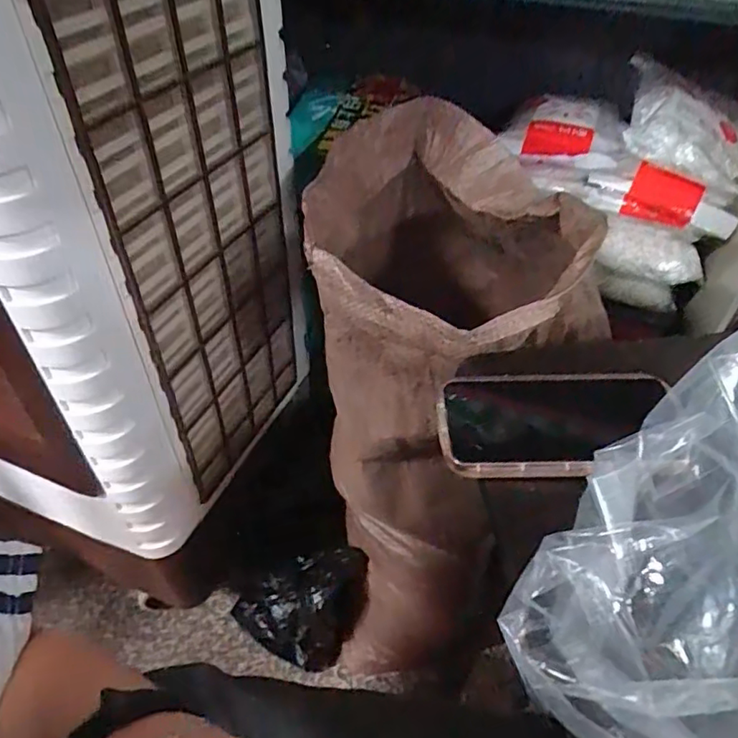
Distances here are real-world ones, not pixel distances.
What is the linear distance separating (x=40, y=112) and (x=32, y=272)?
124mm

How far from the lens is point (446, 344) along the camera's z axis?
0.43 m

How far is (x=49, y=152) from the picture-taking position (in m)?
0.41

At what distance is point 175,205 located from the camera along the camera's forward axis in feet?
1.84

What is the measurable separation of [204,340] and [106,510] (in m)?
0.24

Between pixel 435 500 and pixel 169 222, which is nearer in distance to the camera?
pixel 169 222

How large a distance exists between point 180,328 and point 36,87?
0.28m

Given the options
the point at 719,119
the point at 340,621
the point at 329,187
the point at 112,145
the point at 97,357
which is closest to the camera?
the point at 112,145

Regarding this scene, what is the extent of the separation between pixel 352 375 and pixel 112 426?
10.05 inches

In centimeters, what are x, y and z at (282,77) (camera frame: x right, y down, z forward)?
(-10.6, -35.7, 70.1)

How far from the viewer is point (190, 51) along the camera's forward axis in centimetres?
54.2

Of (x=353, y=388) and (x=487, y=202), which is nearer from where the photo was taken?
(x=353, y=388)

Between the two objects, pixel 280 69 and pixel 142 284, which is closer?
pixel 142 284

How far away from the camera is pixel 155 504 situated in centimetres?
69.7

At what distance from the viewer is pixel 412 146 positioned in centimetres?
71.3

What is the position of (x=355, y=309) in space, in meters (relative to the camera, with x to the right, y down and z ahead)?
(-0.011, -0.050, 0.481)

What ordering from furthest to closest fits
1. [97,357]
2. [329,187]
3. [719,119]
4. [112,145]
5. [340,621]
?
[340,621] → [719,119] → [329,187] → [97,357] → [112,145]

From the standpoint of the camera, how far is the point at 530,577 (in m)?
0.26

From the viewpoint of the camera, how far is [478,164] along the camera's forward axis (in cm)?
66.7

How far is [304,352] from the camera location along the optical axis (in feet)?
3.30

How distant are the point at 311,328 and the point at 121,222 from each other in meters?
0.49

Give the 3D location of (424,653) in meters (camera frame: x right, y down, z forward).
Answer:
(0.087, 0.445, 0.895)

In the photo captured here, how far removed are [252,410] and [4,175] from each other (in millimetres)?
491
